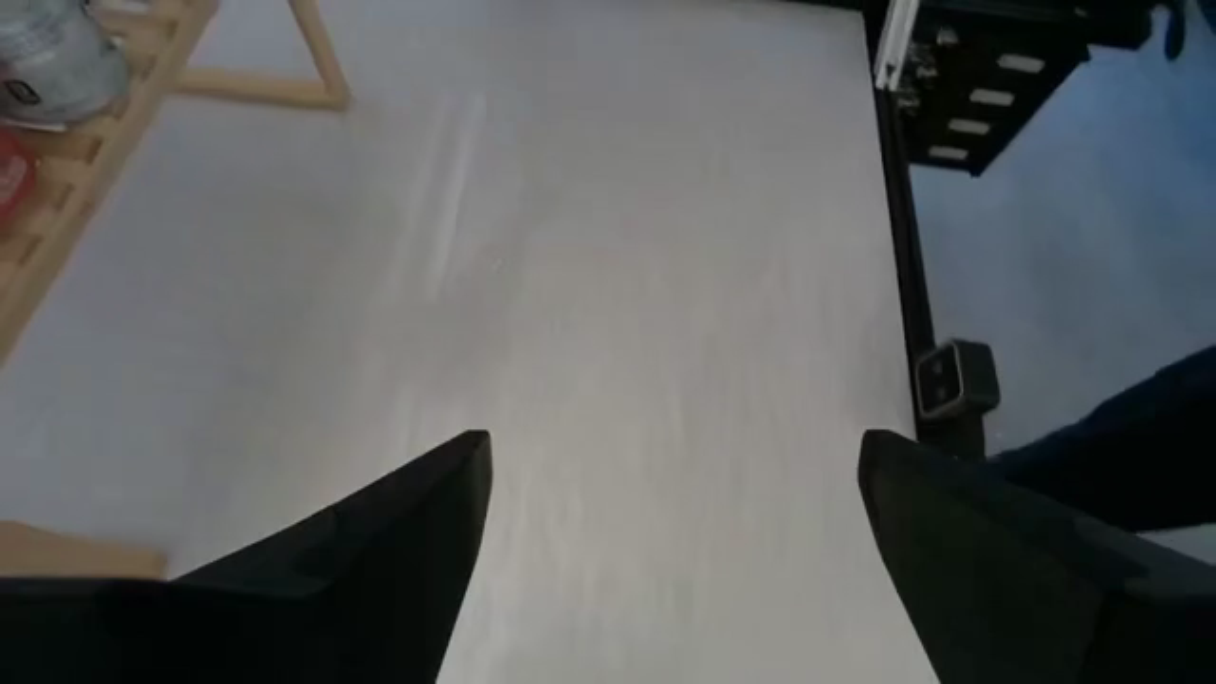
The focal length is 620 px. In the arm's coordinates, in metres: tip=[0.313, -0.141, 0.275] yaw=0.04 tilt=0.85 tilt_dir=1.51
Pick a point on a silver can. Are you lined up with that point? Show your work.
Silver can: at (65, 75)
Spot straight below the gripper: (583, 609)
Offset right in the picture ≈ -0.235 m
Offset up in the picture ≈ 0.190 m
Picture right, in the arm's axes = (cos(yaw), sin(yaw)) = (cos(0.04), sin(0.04)) = (0.999, 0.040)
Picture up, in the arm's axes = (-sin(yaw), cos(yaw)) = (-0.040, 0.999)
Move = offset right × picture right + offset up × picture up = -0.235 × (0.999, 0.040) + 0.190 × (-0.040, 0.999) = (-0.242, 0.180) m
New position = tip + move = (0.313, -0.141) + (-0.242, 0.180) = (0.071, 0.039) m
Length of the move = √((-0.242)² + 0.180²) = 0.302 m
Lined up (within 0.02 m)? 0.302 ≥ 0.02, so no
